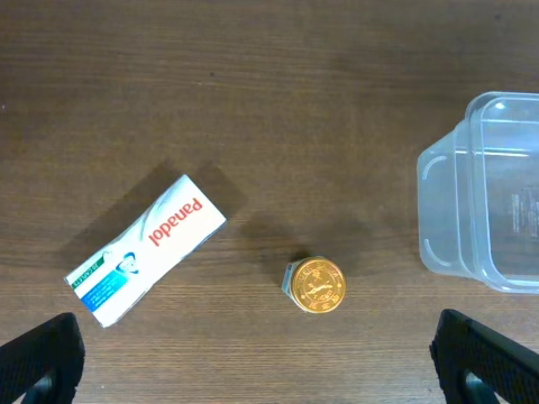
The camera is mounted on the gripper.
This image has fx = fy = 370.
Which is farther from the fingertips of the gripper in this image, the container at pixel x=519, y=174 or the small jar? the container
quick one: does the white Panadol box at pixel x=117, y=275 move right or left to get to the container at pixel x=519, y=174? right
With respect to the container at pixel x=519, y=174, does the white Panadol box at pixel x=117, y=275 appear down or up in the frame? down
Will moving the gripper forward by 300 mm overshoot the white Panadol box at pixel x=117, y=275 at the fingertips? yep
